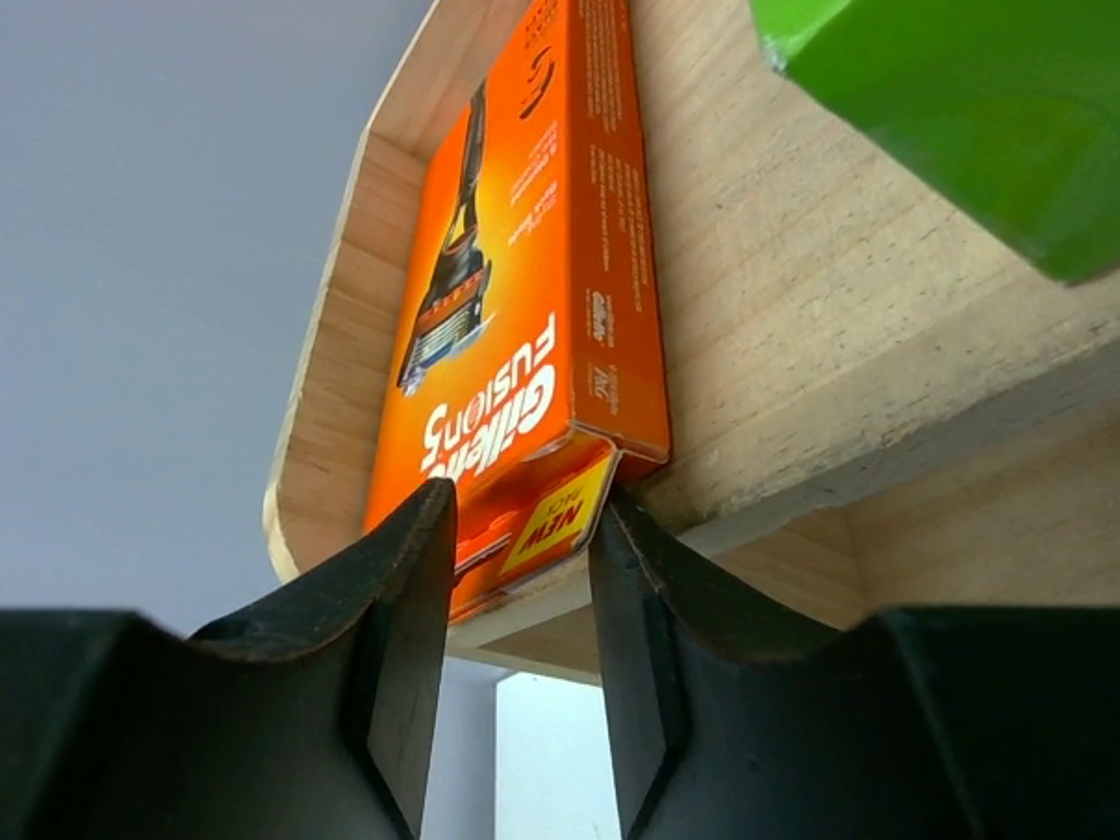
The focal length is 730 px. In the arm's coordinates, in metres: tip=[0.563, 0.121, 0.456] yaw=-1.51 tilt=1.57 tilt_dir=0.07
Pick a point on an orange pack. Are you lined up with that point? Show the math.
Orange pack: at (523, 390)
Where the gripper would land if lowered straight down: (508, 484)
Gap right in the image: about 0.009 m
Gap up in the image: about 0.017 m
Image right, in the arm's axes = (cos(yaw), sin(yaw)) = (cos(-1.51), sin(-1.51)) = (0.061, -0.998)
Image up, in the arm's axes = (-sin(yaw), cos(yaw)) = (0.998, 0.061)
Move = gap right * image right + gap up * image up = 0.009 * (0.061, -0.998) + 0.017 * (0.998, 0.061) = (0.018, -0.008) m
Target = tip + move = (0.563, 0.121) + (0.018, -0.008) = (0.581, 0.113) m
Distance to move = sqrt(0.018^2 + (-0.008)^2) = 0.01970 m
Lined up (within 0.02 m)? 0.01970 < 0.02, so yes
